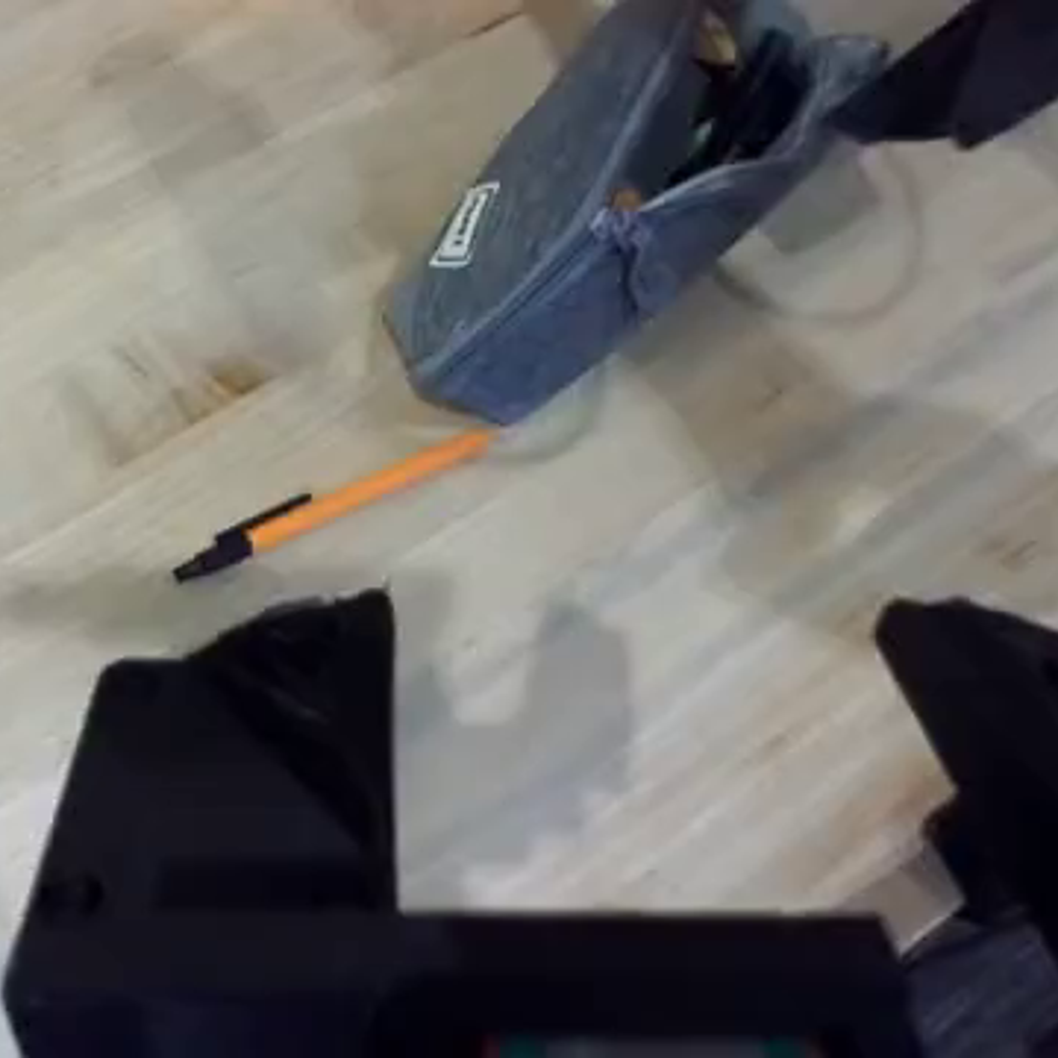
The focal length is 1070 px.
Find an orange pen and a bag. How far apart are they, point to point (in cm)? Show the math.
Orange pen: at (298, 515), depth ~ 44.4 cm
Bag: at (703, 101), depth ~ 45.7 cm
Offset in the image plane ~ 24.7 cm
Depth offset = 45.7 - 44.4 = 1.3 cm
Straight-line distance = sqrt(offset in the image plane**2 + depth offset**2) = sqrt(24.7**2 + 1.3**2) = 24.7 cm
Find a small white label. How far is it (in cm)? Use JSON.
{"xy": [459, 236], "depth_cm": 42.7}
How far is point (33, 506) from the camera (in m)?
0.431
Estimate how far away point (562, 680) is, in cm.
46.0
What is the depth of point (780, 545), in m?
0.484
